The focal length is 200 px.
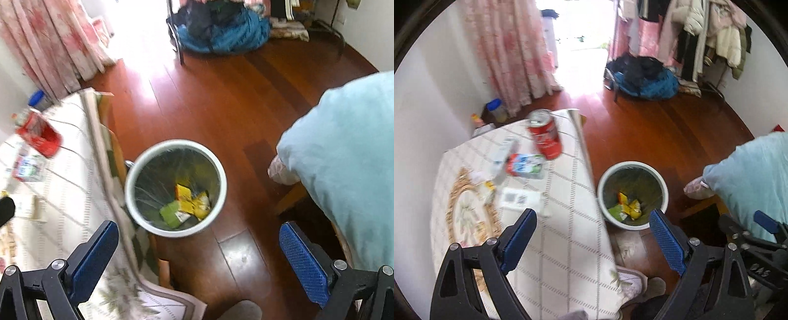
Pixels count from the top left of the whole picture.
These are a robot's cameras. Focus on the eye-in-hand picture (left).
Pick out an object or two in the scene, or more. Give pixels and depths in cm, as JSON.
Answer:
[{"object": "white bin", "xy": [136, 173], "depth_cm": 47.2}]

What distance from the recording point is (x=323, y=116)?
246 millimetres

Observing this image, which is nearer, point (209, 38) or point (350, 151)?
point (350, 151)

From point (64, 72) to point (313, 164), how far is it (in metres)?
1.33

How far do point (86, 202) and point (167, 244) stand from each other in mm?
410

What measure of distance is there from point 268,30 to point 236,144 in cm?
80.6

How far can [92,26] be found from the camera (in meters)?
0.85

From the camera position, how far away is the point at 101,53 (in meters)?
1.02

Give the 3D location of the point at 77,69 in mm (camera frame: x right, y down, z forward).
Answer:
(-774, -599, 1003)

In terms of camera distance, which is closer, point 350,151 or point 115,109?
point 350,151

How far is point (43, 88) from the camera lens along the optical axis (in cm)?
87.5

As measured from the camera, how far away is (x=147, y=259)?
448mm

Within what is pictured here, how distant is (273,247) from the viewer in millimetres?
585

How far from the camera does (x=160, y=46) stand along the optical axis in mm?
1177

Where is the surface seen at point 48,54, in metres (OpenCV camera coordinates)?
(-0.836, -0.607, 0.741)

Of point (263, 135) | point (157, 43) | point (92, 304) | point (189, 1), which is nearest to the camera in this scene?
point (92, 304)

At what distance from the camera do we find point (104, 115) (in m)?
0.52

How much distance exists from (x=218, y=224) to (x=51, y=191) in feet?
1.71
